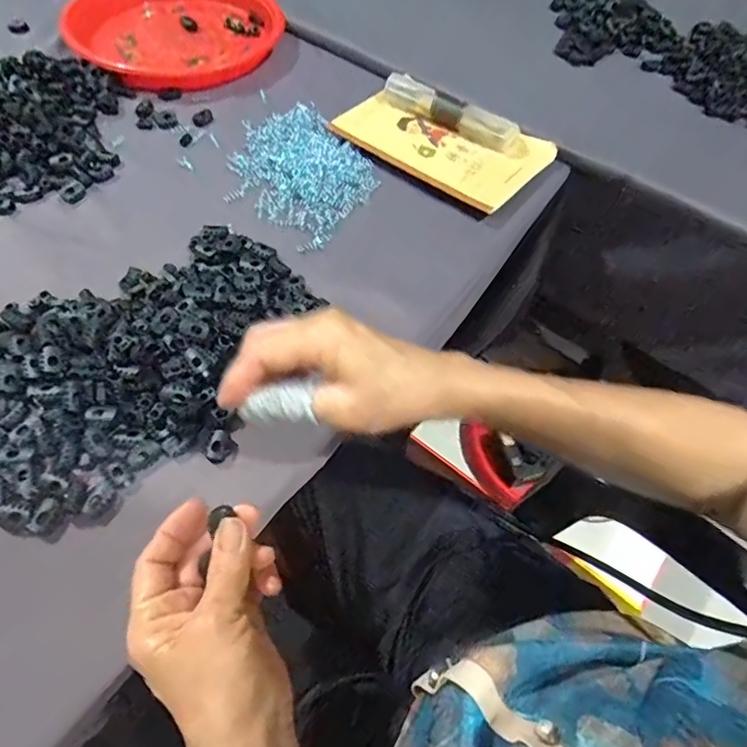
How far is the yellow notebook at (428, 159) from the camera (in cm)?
56.0
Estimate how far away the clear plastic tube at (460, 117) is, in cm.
56.4
